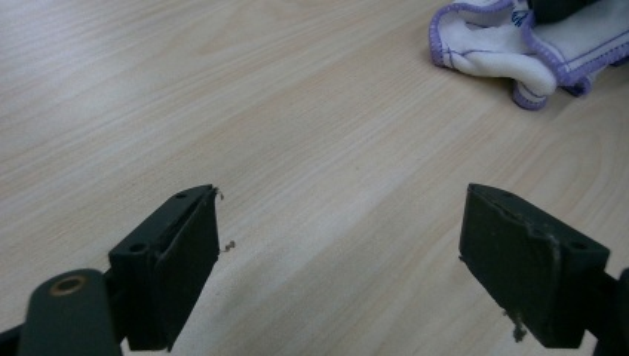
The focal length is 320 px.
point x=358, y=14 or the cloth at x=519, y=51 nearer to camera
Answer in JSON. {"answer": "cloth at x=519, y=51"}
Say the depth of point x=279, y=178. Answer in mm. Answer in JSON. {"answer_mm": 141}
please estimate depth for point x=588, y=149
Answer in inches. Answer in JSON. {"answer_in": 6.6}
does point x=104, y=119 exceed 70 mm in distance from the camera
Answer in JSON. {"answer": true}
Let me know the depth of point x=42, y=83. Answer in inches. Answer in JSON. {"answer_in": 6.3}
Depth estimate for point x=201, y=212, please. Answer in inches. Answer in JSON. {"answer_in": 3.2}
